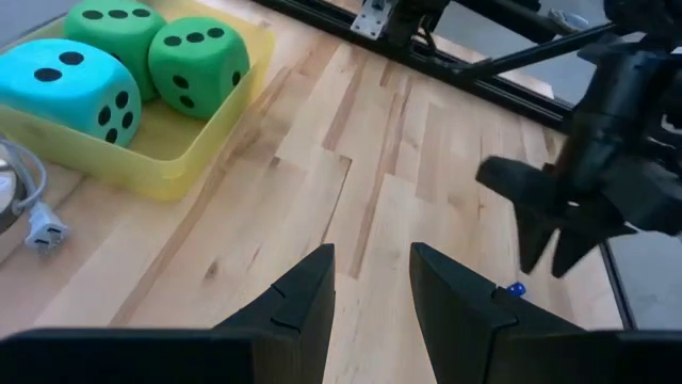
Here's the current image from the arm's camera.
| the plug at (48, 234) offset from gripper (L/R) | Left: 24 cm |
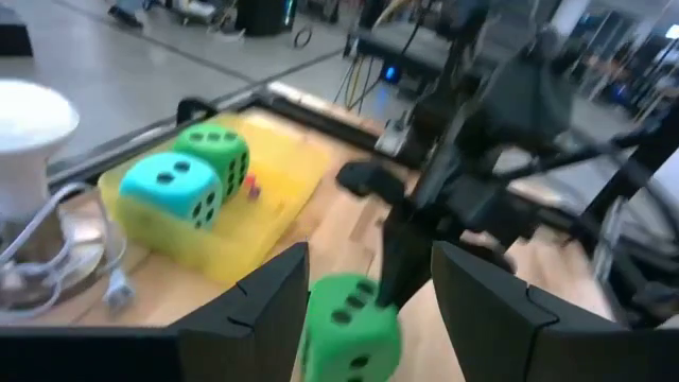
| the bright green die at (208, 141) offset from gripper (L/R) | Left: 18 cm |
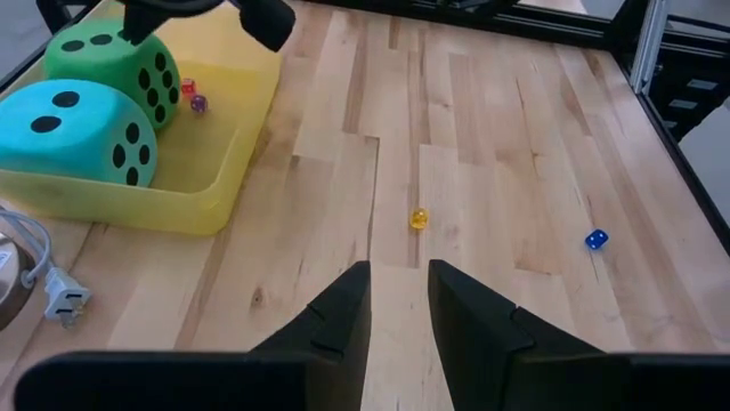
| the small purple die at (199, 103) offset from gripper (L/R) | Left: 19 cm |
